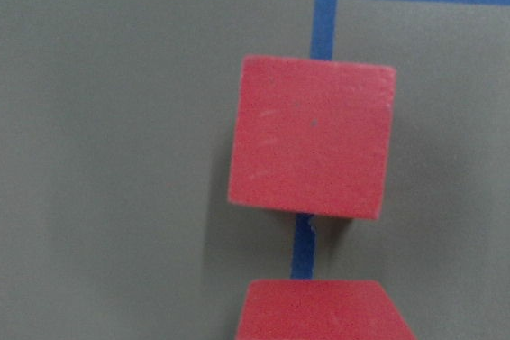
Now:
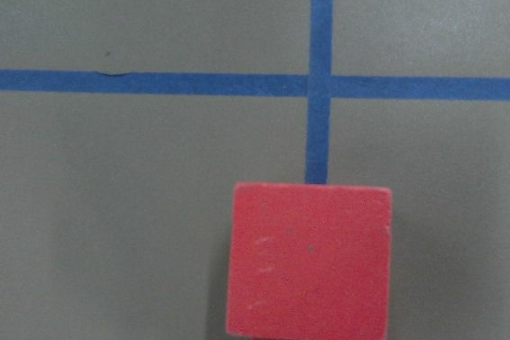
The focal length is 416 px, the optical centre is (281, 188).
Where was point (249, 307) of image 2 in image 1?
[252, 176]
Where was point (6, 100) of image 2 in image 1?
out of view
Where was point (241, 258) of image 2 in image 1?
[245, 130]
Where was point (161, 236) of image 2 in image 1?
[165, 131]
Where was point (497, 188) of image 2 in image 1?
[495, 92]
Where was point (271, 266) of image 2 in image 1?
[275, 138]
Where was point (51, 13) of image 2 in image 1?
out of view
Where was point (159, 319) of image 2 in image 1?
[162, 211]
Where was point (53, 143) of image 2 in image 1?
[57, 36]
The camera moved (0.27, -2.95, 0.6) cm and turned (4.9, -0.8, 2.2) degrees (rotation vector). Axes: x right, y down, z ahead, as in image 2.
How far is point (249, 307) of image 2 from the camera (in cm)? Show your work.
Same point in image 1: (252, 176)
Lens distortion: small
Without the rotation = (252, 176) rotated by (-4.9, 0.8, -2.2) degrees = (258, 213)
Disparity in y = 213 - 307 = -94 px
Pixels from centre = 213 - 188 = 25 px
Depth = (focal length * move down - pixels from centre * move ahead) / disparity = (416 * (-2.95) - 25 * 0.6) / (-94) = (-1227.2 - 15) / (-94) = -1242.2 / (-94) = 13.2 cm
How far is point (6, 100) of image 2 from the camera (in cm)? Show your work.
Same point in image 1: out of view, so can't triangulate
Depth ~ 19.9 cm
